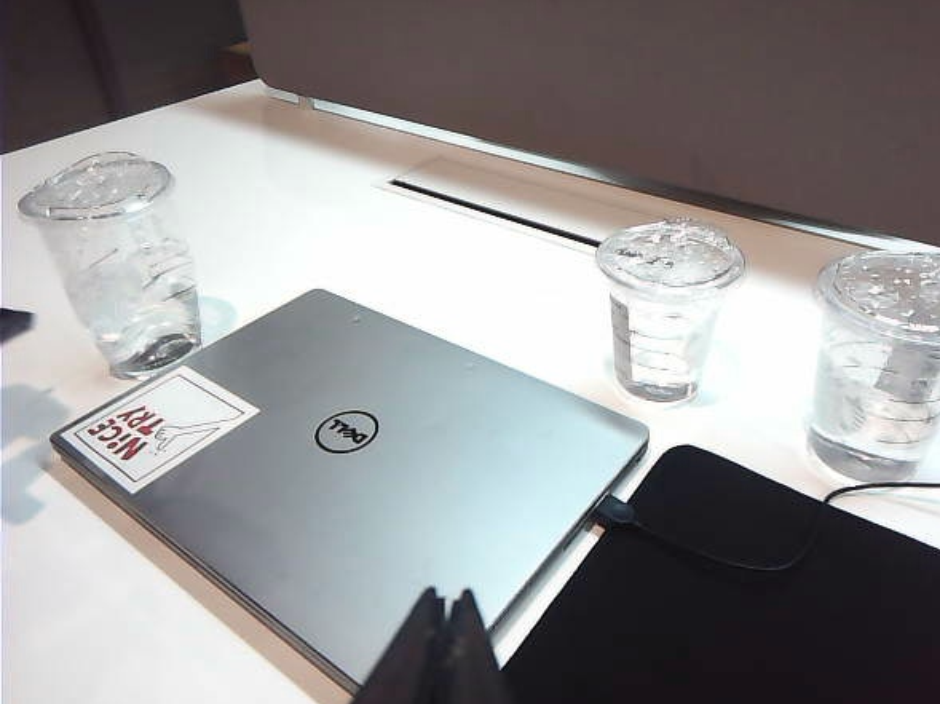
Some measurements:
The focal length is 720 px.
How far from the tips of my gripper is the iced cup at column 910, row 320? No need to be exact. around 14 inches
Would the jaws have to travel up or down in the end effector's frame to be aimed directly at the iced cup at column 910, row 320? down
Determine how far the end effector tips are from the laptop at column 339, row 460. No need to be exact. around 14 inches
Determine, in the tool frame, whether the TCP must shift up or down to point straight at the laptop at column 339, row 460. down
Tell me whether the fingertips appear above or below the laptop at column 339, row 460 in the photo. below
